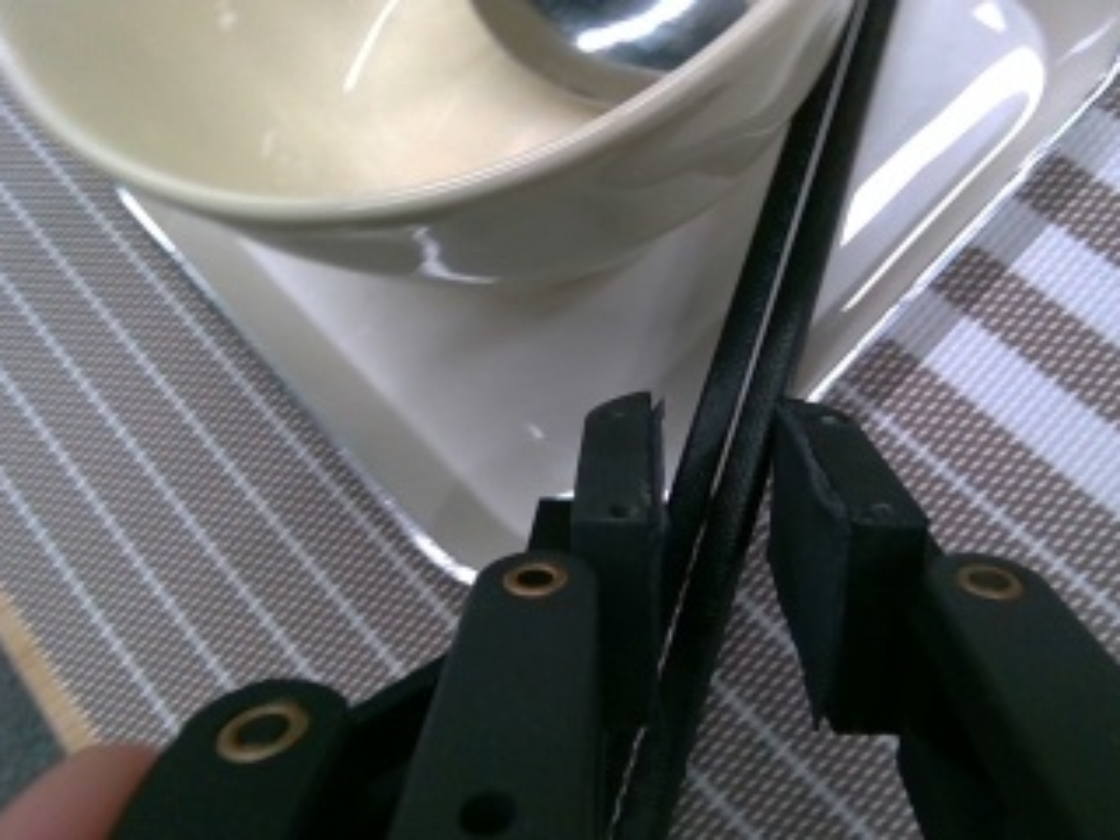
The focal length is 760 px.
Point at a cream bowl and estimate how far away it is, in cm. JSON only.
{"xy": [341, 124], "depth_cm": 14.4}
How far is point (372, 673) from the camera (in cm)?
13.5
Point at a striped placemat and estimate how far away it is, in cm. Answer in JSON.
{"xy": [1118, 393], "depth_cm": 12.3}
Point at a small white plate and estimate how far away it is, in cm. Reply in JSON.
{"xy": [449, 376], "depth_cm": 14.5}
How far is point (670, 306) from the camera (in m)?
0.14
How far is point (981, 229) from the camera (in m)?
0.13
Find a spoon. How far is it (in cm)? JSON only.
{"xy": [603, 43], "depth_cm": 12.0}
